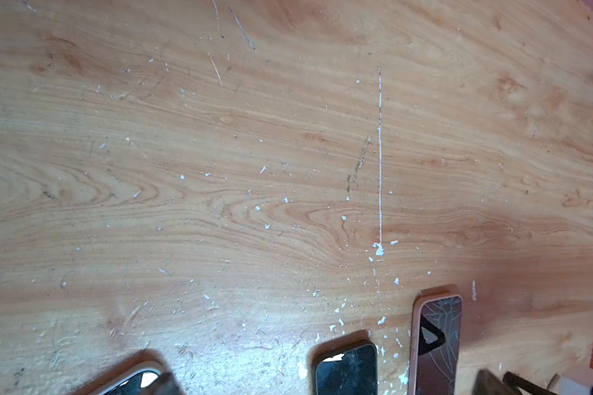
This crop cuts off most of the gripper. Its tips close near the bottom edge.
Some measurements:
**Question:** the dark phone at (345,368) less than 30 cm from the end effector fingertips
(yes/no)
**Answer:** yes

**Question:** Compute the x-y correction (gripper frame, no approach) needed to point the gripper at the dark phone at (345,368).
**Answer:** 2.8 cm right and 18.2 cm down

